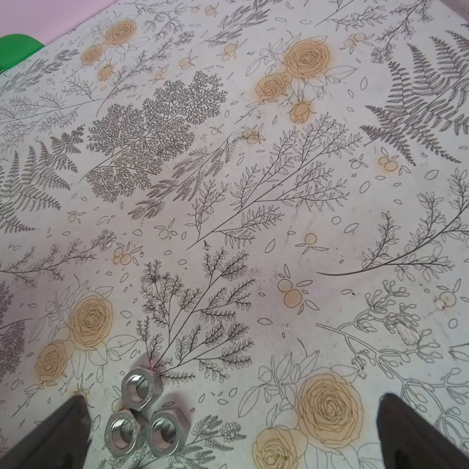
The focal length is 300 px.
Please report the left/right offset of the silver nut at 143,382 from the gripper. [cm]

6.5 cm to the left

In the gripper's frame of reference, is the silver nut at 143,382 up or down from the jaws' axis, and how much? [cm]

8.5 cm down

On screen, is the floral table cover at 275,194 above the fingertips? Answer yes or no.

yes

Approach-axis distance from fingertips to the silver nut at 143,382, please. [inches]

3.3 in

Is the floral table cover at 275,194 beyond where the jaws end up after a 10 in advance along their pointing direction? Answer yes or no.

no

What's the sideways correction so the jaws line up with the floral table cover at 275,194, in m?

0.031 m to the right

